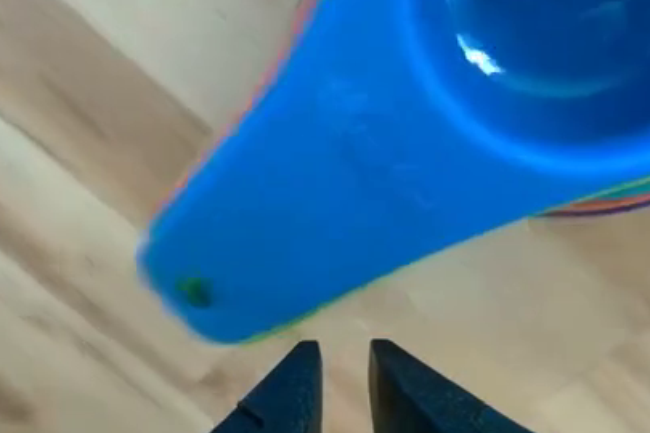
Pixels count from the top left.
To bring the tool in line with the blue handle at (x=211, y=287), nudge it left.
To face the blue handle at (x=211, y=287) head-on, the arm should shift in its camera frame up.
